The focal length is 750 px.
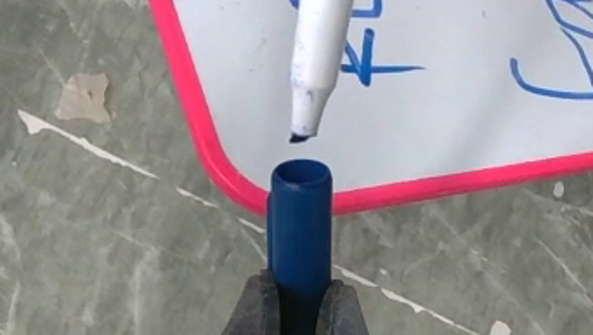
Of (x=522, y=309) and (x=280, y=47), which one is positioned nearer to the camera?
(x=280, y=47)

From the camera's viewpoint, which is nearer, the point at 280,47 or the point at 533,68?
the point at 280,47

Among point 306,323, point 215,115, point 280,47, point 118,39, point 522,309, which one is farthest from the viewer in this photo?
point 118,39

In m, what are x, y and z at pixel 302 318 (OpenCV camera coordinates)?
(0.001, 0.024, 0.119)

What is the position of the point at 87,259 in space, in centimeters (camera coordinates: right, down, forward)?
(-11.1, 5.0, 40.6)

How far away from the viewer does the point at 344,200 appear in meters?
0.216

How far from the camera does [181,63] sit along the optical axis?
0.726 ft

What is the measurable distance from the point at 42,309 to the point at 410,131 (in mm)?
251

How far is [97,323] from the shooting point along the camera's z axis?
15.40 inches

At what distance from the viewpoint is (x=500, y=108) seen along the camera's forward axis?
258 mm

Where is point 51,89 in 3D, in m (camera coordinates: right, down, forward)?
(-0.143, -0.045, 0.453)

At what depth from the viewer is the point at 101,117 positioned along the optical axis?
1.439 feet

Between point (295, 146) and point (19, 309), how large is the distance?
0.249 metres

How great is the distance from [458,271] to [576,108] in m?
0.119

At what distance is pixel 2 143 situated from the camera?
1.462ft

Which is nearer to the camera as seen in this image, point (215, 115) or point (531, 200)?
point (215, 115)

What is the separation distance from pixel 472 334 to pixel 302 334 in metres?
0.258

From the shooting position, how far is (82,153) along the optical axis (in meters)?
0.432

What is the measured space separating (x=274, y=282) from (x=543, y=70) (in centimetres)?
17.8

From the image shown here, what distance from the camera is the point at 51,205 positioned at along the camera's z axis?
1.390 ft

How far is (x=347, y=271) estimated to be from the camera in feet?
1.228

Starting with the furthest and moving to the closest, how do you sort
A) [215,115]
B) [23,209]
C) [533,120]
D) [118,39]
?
[118,39] → [23,209] → [533,120] → [215,115]
